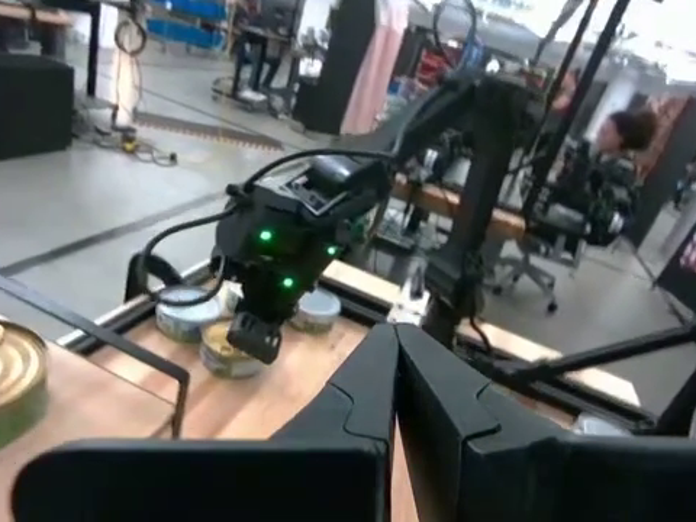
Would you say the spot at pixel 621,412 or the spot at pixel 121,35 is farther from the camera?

Of the spot at pixel 621,412 and the spot at pixel 121,35, the camera is farther from the spot at pixel 121,35.

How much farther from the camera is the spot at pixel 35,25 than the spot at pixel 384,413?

Behind the spot at pixel 384,413, at a greater camera distance, sits the spot at pixel 35,25, by 10.1 feet.

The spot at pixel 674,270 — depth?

The spot at pixel 674,270 lies at roughly 13.3 feet from the camera.

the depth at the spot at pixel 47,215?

The estimated depth of the spot at pixel 47,215 from the camera is 8.3 feet.

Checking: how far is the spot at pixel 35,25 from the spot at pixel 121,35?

Straight-line distance, the spot at pixel 35,25 to the spot at pixel 121,35: 2.9 feet.

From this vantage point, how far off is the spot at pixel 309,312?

From where the picture was taken, the spot at pixel 309,312 is about 2.3 feet away.

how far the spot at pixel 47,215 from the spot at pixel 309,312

The distance separating the spot at pixel 47,215 and the spot at pixel 309,312 is roughly 7.9 feet.

